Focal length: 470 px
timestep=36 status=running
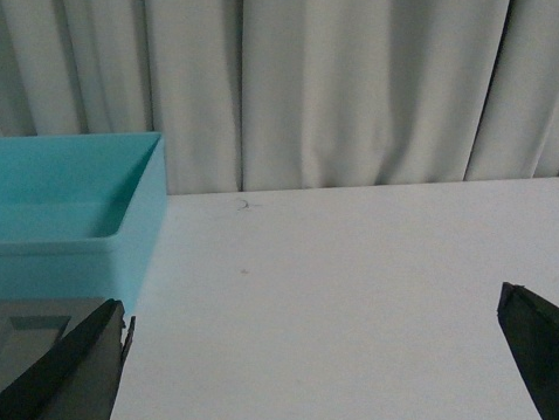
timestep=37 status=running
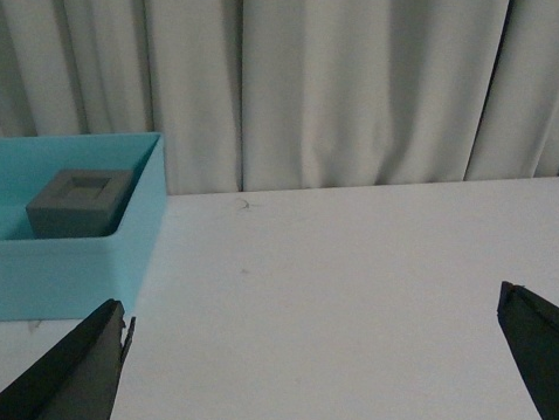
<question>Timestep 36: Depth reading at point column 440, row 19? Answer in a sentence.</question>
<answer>Point column 440, row 19 appears at a camera distance of 542 millimeters.</answer>
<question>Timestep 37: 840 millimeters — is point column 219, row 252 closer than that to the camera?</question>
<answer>yes</answer>
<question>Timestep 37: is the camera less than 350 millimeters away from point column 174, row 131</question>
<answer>no</answer>
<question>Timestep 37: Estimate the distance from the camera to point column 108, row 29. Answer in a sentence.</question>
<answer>The distance from the camera to point column 108, row 29 comes out to 515 millimeters.</answer>
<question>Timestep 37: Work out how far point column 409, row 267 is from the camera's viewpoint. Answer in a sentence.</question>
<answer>From the lens, point column 409, row 267 is about 532 millimeters away.</answer>
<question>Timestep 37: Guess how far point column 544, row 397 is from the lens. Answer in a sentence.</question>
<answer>Point column 544, row 397 appears at a camera distance of 91 millimeters.</answer>
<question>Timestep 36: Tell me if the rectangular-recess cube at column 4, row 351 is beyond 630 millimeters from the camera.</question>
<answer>no</answer>
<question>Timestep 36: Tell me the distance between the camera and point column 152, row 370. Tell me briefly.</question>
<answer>Point column 152, row 370 is at a depth of 409 millimeters.</answer>
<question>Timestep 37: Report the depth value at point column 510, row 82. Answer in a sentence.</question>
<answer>Along the camera's viewing axis, point column 510, row 82 is 595 millimeters out.</answer>
